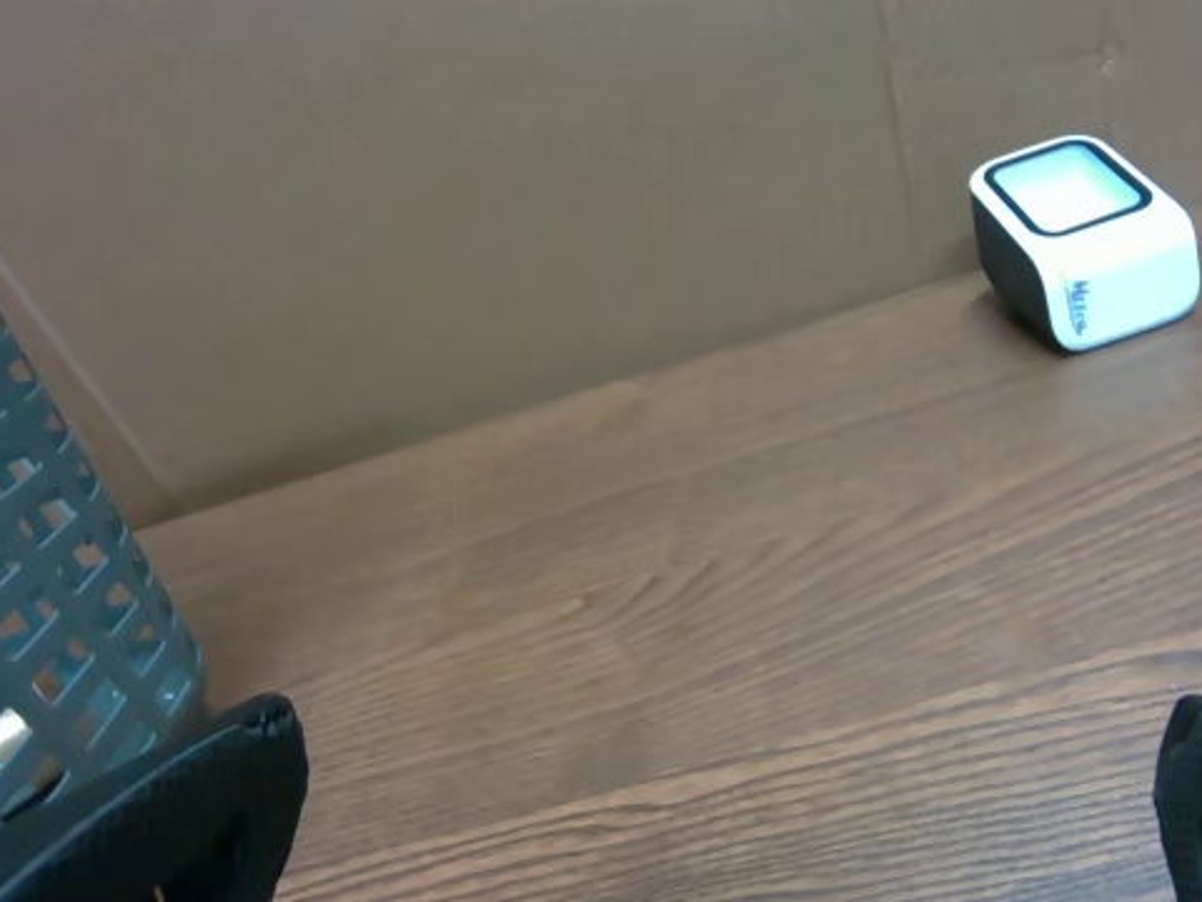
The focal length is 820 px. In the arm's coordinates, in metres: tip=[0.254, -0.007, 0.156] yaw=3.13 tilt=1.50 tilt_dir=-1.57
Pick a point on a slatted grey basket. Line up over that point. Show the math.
Slatted grey basket: at (53, 650)
Going straight down, the gripper lands: below the picture
Offset right in the picture ≈ -0.270 m
Offset up in the picture ≈ 0.154 m
Picture right, in the arm's axes = (cos(yaw), sin(yaw)) = (cos(3.13), sin(3.13)) = (-1.000, 0.012)
Picture up, in the arm's axes = (-sin(yaw), cos(yaw)) = (-0.012, -1.000)
Move = offset right · picture right + offset up · picture up = -0.270 · (-1.000, 0.012) + 0.154 · (-0.012, -1.000) = (0.268, -0.157) m
New position = tip + move = (0.254, -0.007) + (0.268, -0.157) = (0.522, -0.164) m
Distance to move = √(0.268² + (-0.157)²) = 0.311 m
Lined up before moving (within 0.02 m)? 0.311 ≥ 0.02, so no
